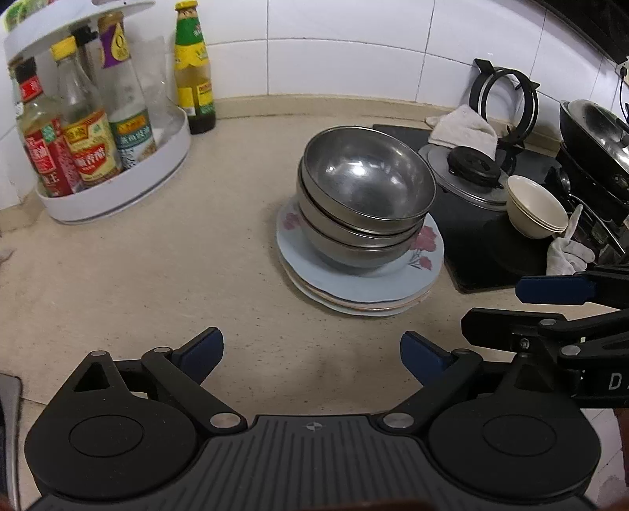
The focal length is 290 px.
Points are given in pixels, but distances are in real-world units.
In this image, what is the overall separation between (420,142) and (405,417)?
0.550m

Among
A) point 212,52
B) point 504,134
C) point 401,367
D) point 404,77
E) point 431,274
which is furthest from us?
point 504,134

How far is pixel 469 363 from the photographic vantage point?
0.281 feet

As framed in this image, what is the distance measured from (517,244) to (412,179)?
0.747 feet

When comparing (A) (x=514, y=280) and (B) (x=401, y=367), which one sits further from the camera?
(A) (x=514, y=280)

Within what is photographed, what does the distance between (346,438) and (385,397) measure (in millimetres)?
190

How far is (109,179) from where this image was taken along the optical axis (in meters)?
0.314

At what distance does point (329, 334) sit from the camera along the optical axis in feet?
0.850

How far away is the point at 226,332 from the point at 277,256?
0.100m

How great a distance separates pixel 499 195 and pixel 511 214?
0.222 feet

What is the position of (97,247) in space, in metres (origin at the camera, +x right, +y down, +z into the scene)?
(-0.284, -0.025, 0.310)

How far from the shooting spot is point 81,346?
22.6 centimetres

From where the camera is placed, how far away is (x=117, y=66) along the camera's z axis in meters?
0.239

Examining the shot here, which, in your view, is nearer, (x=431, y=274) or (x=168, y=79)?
(x=431, y=274)

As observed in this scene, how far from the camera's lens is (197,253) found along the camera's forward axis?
31.1cm

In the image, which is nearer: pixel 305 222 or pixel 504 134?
pixel 305 222

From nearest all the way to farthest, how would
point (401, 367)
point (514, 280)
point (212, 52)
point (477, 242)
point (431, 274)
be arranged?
point (401, 367)
point (431, 274)
point (514, 280)
point (477, 242)
point (212, 52)

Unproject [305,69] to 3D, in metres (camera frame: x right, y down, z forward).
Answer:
(-0.015, -0.394, 0.494)

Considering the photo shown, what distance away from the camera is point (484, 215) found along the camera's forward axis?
375 millimetres

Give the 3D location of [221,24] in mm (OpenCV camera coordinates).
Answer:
(-172, -452, 391)

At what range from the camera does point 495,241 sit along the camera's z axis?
343mm

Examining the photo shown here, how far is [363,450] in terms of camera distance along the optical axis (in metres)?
0.051

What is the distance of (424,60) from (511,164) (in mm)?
294
